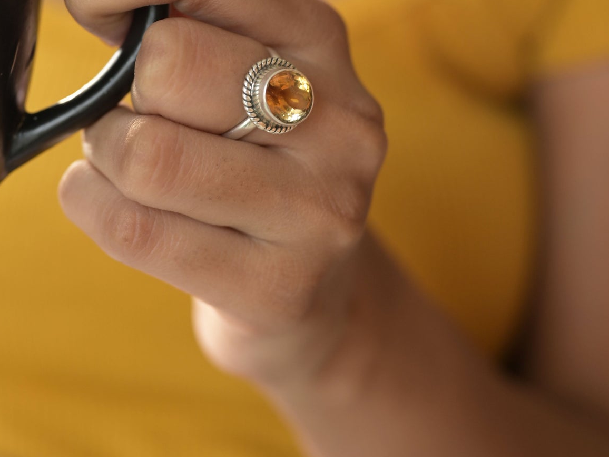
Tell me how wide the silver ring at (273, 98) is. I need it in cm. 1.9 centimeters
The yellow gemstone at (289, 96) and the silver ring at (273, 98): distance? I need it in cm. 0.3 centimeters
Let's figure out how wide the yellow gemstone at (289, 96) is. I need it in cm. 1.1 centimeters
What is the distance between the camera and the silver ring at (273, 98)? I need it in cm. 27.5 centimeters
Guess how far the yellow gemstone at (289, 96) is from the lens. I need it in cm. 27.5 centimeters
